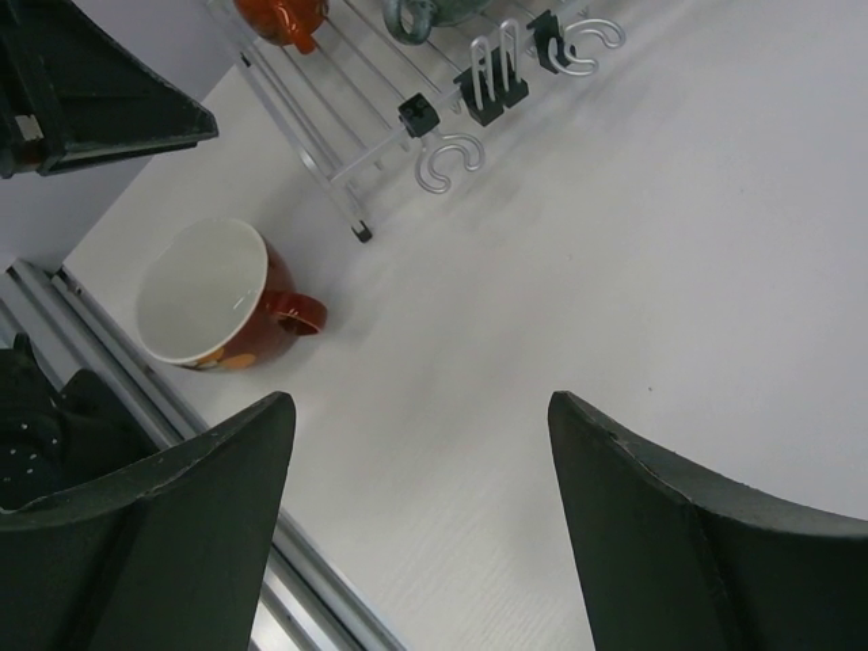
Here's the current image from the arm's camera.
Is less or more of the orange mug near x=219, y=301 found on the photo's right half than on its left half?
less

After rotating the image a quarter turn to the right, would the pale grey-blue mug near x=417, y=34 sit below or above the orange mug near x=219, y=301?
below

